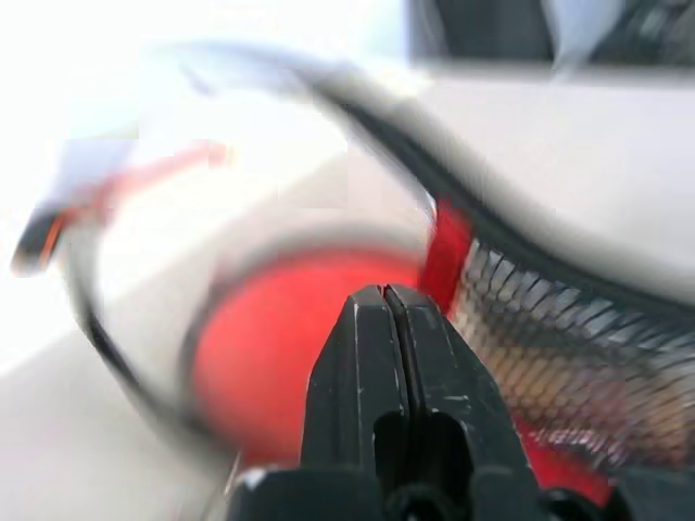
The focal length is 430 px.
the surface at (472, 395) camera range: 2.4 in
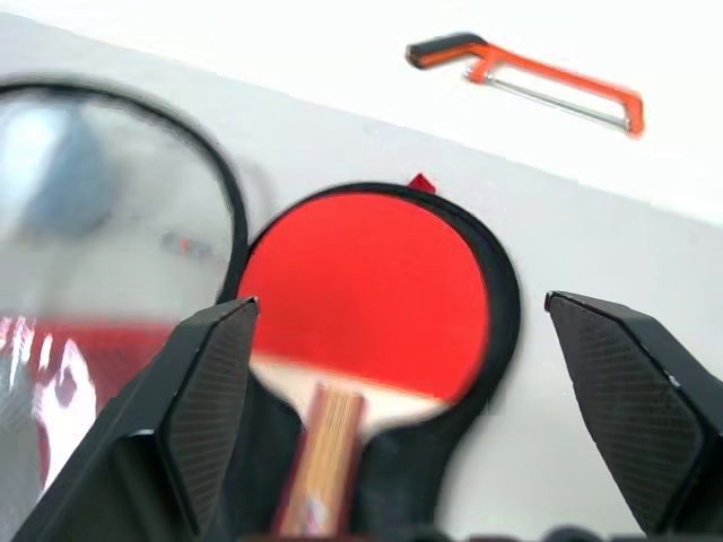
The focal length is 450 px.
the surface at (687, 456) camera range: 2.4 in
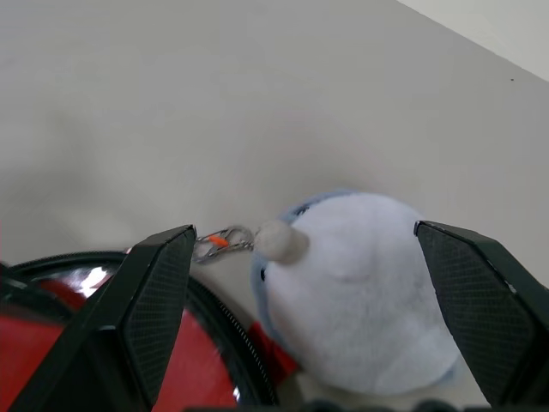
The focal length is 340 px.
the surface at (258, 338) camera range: 5.7 in
